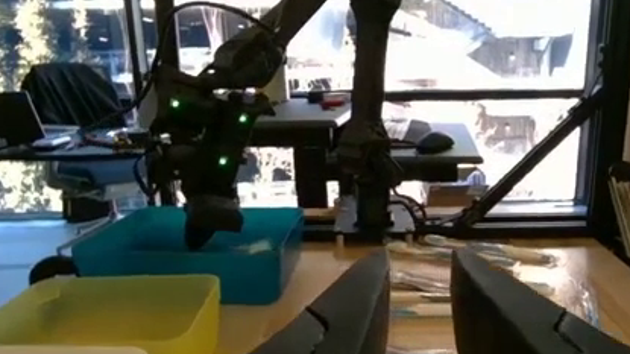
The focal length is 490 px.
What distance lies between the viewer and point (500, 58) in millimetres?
2956

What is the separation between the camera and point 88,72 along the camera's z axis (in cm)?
308.1

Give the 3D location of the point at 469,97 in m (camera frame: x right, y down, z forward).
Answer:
(0.986, -0.502, 3.038)

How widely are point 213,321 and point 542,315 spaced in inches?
17.66

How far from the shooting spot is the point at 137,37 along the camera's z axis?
316.4 centimetres

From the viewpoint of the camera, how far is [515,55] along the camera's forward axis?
2.947 m

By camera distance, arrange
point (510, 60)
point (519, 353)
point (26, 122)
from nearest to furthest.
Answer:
point (519, 353) → point (26, 122) → point (510, 60)

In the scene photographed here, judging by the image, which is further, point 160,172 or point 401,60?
point 401,60

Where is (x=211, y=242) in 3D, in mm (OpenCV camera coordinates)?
(-153, 99, 766)

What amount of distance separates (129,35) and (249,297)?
2954mm

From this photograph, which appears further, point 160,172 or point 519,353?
point 160,172

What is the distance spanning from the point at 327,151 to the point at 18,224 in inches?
130.42

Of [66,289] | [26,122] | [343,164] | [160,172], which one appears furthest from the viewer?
[26,122]

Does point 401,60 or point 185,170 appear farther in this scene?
point 401,60

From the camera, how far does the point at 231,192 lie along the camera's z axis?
635 mm

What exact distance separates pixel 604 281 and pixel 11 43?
358.3cm

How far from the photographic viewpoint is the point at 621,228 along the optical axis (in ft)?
2.218

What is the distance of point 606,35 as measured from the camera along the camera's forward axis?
660mm

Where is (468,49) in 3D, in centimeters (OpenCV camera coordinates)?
(95.0, -78.8, 295.5)

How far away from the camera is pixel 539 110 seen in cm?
303.6

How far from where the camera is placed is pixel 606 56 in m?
0.664

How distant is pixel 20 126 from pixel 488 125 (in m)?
2.537

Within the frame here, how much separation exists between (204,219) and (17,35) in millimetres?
3266
